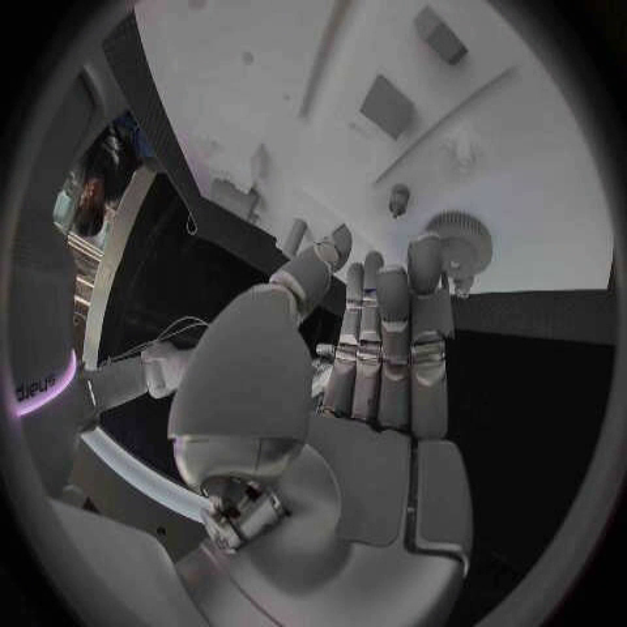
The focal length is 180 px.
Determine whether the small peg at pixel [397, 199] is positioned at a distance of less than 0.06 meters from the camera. no
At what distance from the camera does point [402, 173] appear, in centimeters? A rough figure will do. 10 centimeters
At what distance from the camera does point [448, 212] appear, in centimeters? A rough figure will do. 10 centimeters
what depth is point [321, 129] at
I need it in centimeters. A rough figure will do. 10 centimeters
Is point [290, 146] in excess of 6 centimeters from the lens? yes
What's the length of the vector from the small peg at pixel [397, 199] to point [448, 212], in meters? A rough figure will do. 0.04 meters
